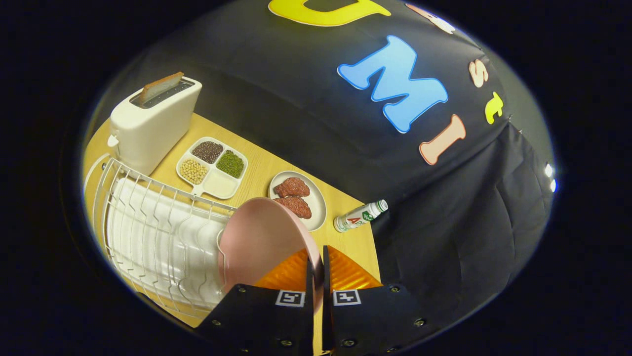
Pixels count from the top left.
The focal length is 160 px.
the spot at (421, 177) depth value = 28.5 inches.
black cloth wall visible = Yep.
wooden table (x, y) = (266, 170)
